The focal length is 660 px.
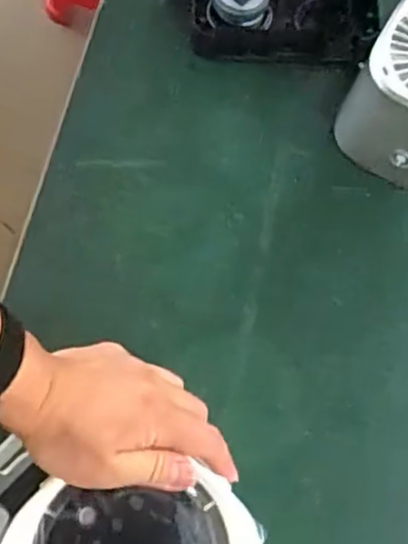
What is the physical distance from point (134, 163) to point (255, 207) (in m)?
0.118

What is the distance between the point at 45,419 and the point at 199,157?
1.032 ft

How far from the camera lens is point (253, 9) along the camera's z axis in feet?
2.053

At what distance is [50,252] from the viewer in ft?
1.925

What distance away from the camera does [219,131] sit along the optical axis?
62.5 cm

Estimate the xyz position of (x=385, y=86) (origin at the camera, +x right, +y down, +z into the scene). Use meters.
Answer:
(0.143, -0.146, 0.524)

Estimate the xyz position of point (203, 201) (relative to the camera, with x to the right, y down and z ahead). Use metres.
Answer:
(0.000, -0.063, 0.602)

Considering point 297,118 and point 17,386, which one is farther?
point 297,118

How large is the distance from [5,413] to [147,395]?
0.084 m

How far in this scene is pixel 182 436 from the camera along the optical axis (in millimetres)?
416

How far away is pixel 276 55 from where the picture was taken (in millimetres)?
640

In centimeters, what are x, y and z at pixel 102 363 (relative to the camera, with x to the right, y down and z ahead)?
(-6.6, 5.9, 43.1)

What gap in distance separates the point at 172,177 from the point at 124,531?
322 mm

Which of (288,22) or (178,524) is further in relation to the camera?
(288,22)

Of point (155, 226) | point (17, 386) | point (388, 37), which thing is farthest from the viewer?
point (155, 226)

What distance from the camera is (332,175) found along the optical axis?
0.608m

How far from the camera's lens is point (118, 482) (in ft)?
1.293

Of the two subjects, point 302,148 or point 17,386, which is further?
point 302,148

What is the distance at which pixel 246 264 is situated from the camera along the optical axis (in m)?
0.585

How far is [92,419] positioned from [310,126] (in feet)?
1.179

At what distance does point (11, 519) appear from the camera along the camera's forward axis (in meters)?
0.410

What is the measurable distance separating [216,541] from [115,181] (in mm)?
331

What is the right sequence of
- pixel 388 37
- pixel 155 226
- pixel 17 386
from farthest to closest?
pixel 155 226, pixel 388 37, pixel 17 386
